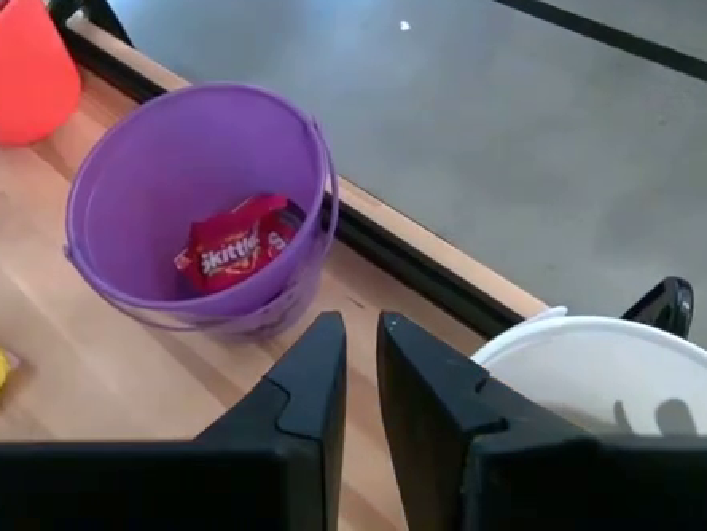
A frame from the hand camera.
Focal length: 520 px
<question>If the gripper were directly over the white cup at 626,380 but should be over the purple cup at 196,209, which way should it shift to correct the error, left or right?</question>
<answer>Left.</answer>
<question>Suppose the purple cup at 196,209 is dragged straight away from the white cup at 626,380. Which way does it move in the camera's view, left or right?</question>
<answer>Left.</answer>
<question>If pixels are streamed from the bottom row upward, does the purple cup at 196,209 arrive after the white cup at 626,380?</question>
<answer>Yes.</answer>
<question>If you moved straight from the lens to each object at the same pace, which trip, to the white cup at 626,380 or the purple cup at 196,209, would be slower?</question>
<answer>The purple cup.</answer>
